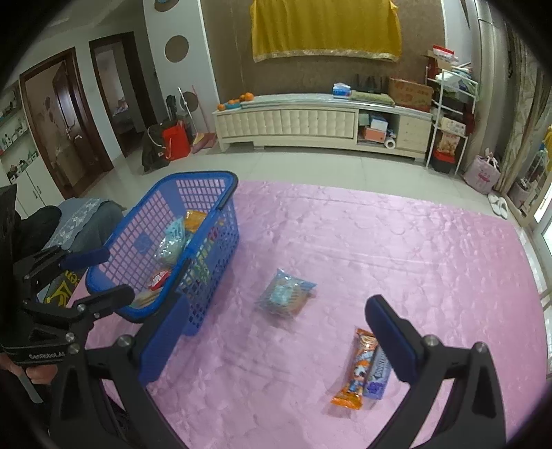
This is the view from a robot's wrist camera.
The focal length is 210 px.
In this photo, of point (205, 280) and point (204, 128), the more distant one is point (204, 128).
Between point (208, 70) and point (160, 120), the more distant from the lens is point (160, 120).
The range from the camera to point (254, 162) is 1.46 m.
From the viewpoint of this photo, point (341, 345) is 0.24 m away.
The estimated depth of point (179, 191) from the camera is 0.37 m.
